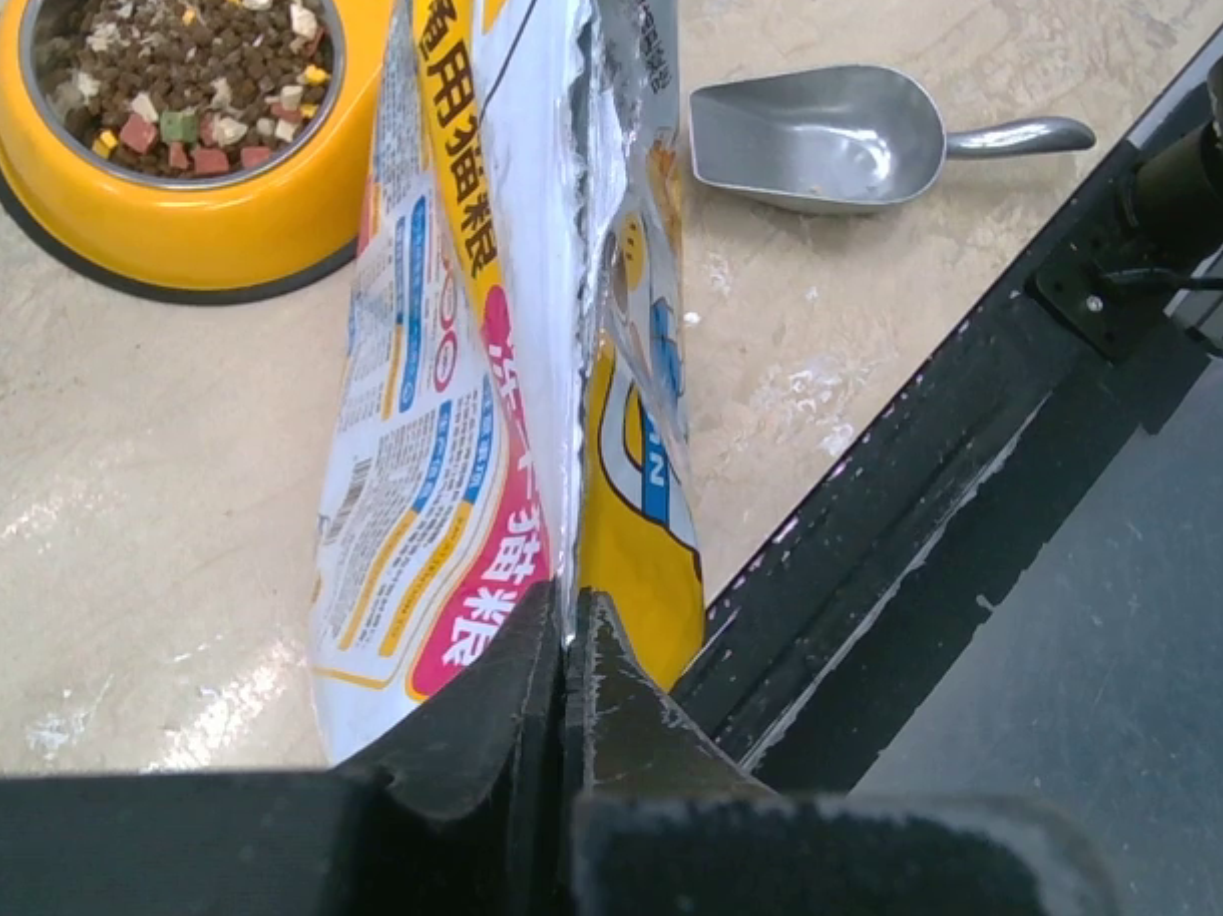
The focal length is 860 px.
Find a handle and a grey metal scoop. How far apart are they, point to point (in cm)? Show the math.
Handle: pixel (1039, 135), depth ≈ 46.7 cm
Grey metal scoop: pixel (821, 139), depth ≈ 48.2 cm
Difference in the image plane ≈ 11.6 cm
Depth difference = 48.2 − 46.7 = 1.5 cm
Straight-line distance = √(difference in the image plane² + depth difference²) = √(11.6² + 1.5²) = 11.7 cm
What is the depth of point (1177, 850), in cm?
44.1
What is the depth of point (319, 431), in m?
0.412
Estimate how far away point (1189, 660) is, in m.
0.462
